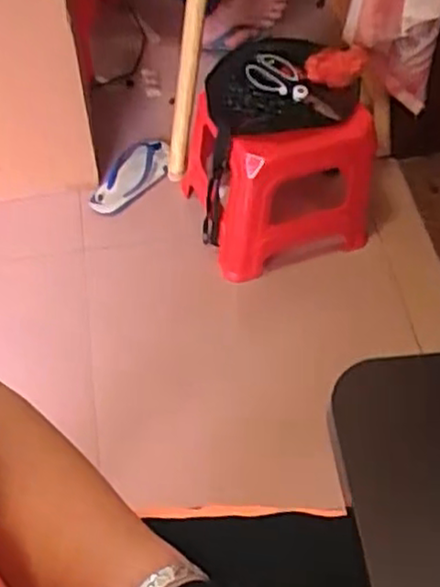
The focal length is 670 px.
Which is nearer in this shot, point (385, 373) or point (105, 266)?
point (385, 373)

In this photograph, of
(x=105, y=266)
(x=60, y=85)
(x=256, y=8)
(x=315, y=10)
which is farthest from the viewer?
(x=315, y=10)

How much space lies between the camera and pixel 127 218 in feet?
4.843

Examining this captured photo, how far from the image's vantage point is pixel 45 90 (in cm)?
133.2

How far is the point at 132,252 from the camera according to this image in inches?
57.60

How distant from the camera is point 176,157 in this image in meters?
1.539

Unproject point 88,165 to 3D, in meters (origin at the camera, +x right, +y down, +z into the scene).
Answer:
(-0.284, -0.272, 1.467)

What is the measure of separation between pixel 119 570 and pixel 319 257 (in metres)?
1.129

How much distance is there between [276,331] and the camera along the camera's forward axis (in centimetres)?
130.6

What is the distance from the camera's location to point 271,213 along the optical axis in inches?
50.28

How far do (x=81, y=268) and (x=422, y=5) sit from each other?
2.668 feet

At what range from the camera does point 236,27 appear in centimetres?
170.3

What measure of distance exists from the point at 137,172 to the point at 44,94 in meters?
0.291

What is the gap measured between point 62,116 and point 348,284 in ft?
2.151

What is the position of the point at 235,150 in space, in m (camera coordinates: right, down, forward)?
(0.023, -0.245, 1.217)

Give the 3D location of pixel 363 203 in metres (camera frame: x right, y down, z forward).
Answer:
(0.270, -0.167, 1.346)

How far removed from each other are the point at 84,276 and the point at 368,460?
1.100 metres

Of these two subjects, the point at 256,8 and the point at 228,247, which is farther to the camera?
the point at 256,8

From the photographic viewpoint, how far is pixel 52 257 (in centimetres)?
150.8

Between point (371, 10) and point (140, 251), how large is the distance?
2.027 ft

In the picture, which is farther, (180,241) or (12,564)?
(180,241)

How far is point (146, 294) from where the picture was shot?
4.720 feet

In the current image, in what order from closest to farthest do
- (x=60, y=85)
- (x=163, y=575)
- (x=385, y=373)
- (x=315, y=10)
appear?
1. (x=163, y=575)
2. (x=385, y=373)
3. (x=60, y=85)
4. (x=315, y=10)
